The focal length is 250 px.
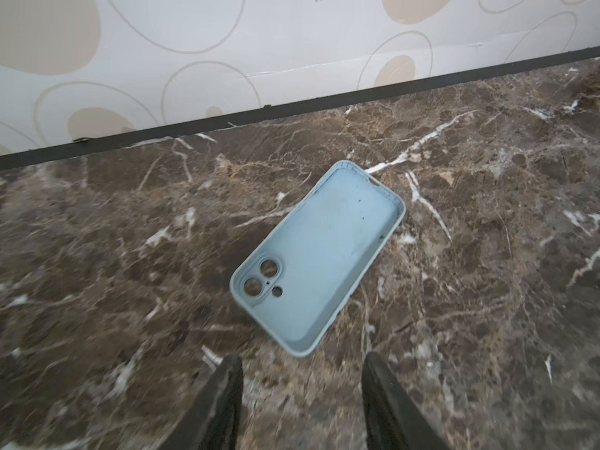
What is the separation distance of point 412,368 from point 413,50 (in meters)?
0.31

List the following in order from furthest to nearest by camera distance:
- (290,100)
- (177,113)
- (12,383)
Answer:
(290,100) > (177,113) > (12,383)

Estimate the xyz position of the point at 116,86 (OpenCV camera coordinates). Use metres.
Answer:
(-0.167, -0.119, 0.230)

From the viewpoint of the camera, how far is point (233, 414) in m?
0.09

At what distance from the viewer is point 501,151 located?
0.26m

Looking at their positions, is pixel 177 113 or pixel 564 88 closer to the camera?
pixel 177 113

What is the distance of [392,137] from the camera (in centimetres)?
25.8

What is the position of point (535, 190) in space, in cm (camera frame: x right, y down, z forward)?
(22.7, -3.1, 24.2)

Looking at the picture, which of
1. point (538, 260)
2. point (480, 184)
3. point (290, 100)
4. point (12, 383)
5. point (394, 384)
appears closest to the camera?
point (394, 384)

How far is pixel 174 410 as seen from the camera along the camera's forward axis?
6.25 inches

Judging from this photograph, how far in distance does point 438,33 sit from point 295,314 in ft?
1.07

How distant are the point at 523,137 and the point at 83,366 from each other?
0.43 metres

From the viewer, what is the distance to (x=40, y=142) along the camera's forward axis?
0.25 metres

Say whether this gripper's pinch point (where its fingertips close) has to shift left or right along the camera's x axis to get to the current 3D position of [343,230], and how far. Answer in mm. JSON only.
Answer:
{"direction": "right", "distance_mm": 37}

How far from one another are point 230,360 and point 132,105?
263 mm

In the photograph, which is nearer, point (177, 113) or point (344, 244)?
point (344, 244)

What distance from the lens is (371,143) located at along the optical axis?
0.25 m

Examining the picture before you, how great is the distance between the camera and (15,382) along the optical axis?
160 mm

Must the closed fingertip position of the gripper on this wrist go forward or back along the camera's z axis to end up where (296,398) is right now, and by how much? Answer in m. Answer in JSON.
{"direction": "forward", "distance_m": 0.071}

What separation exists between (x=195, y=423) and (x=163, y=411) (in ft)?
0.42

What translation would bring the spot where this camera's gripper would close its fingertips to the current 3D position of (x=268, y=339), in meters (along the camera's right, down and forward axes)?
(-0.022, 0.025, 0.084)

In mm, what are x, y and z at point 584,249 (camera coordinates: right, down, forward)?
(250, 20, 221)

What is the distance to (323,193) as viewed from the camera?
224 mm

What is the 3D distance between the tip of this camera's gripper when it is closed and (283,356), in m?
0.09

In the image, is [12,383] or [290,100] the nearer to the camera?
[12,383]

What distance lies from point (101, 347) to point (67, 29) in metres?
0.22

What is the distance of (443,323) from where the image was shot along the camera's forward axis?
189mm
